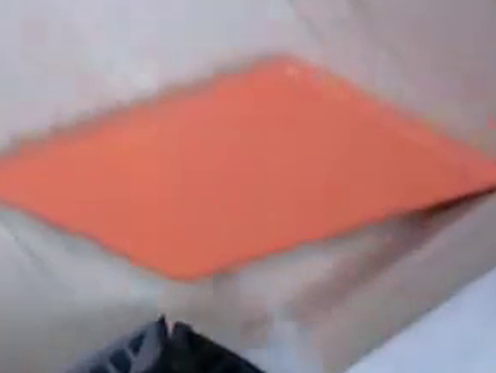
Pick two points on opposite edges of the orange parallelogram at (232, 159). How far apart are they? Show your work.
Actual size ~ 3.0 cm
Edge pixels: (208, 78), (262, 257)
Apparent size = sqrt((262 - 208)**2 + (257 - 78)**2) = 187 px
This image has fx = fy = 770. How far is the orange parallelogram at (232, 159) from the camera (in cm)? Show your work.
Distance from the camera = focal length * actual size / apparent size = 770 * 3.0 / 187 = 12.4 cm
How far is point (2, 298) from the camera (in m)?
0.13
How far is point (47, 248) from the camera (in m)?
0.13
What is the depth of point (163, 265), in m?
0.13
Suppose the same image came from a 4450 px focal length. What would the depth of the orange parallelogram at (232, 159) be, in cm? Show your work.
Distance from the camera = focal length * actual size / apparent size = 4450 * 3.0 / 187 = 71.4 cm
